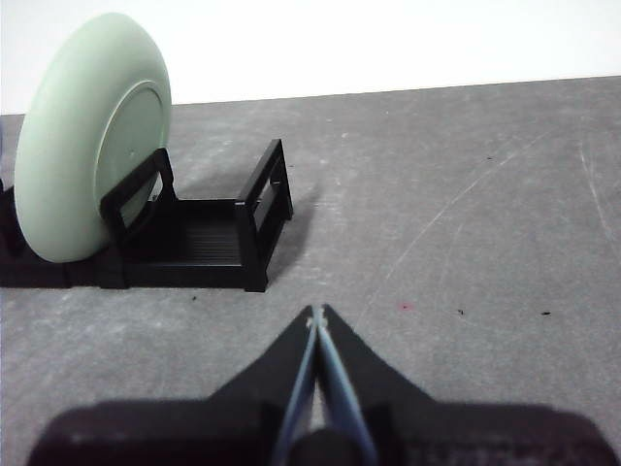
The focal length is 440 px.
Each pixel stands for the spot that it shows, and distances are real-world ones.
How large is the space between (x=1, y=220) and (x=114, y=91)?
0.150m

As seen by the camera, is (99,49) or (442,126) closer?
(99,49)

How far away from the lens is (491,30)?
687 millimetres

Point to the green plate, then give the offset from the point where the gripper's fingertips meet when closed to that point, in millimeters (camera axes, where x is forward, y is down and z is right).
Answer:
(82, 135), offset (145, -87, -149)

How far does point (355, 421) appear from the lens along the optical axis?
78 mm

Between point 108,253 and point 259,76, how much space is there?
523 mm

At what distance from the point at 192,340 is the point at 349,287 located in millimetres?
119

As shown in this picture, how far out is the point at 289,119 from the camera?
26.45 inches

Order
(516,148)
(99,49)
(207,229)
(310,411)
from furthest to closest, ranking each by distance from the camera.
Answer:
1. (516,148)
2. (207,229)
3. (99,49)
4. (310,411)

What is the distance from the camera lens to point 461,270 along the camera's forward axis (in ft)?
1.091

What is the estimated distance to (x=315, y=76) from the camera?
0.761 metres

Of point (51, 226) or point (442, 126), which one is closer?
point (51, 226)

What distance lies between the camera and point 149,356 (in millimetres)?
292

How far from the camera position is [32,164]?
261mm

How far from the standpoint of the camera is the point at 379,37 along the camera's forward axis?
716 mm

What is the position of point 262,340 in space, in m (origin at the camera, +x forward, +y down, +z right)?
(0.295, 0.073, -0.038)

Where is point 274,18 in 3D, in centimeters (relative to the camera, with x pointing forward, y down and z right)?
(72.4, -35.1, -7.3)

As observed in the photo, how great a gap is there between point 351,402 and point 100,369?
261 mm
